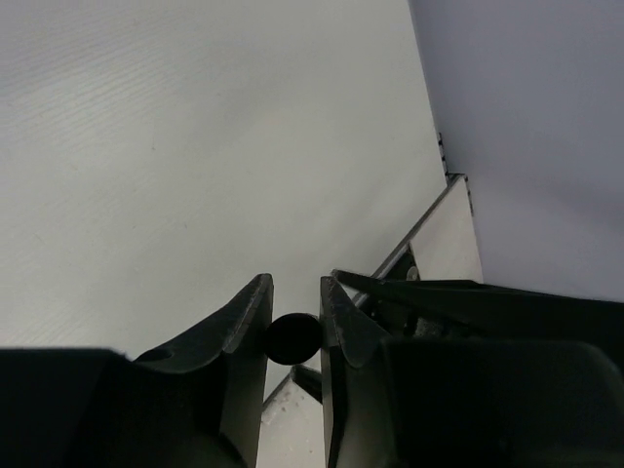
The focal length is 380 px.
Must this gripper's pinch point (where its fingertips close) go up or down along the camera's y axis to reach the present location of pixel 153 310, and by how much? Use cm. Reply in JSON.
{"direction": "down", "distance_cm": 4.2}

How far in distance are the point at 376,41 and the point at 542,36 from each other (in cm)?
20.6

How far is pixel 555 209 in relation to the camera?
1.942ft

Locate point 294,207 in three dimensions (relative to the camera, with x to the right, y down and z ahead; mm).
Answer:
(-14, -35, 406)

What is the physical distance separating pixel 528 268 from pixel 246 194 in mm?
580

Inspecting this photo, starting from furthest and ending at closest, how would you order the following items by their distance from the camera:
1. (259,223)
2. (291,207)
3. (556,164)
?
1. (556,164)
2. (291,207)
3. (259,223)

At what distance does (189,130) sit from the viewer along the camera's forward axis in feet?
1.02

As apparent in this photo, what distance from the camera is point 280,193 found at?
38.9cm

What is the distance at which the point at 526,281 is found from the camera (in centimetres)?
72.0

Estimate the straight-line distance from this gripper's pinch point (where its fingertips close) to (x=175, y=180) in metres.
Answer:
0.20

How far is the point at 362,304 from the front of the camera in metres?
0.51

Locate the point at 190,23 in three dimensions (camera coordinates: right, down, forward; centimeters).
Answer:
(-9.3, -17.1, 29.8)

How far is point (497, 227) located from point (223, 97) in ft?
1.82

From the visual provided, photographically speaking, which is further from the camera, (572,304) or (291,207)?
(291,207)

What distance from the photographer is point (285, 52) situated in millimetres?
364

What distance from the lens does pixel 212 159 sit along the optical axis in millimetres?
330

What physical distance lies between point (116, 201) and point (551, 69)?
52.5cm

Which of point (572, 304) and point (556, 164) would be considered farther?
point (556, 164)

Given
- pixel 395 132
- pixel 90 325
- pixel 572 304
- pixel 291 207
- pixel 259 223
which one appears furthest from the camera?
pixel 395 132

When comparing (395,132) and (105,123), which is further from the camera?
(395,132)

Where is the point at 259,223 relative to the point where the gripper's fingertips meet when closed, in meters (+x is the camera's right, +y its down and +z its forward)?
(-0.042, -0.033, 0.228)

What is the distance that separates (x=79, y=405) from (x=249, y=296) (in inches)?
3.31

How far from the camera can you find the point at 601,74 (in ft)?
1.47

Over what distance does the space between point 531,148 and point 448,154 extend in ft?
0.43

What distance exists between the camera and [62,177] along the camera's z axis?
257 millimetres

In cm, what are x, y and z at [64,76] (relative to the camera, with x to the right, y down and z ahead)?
(-16.0, -10.8, 24.8)

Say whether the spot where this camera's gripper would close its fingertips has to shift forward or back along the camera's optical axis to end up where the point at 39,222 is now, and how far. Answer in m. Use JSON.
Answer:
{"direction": "forward", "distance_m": 0.103}
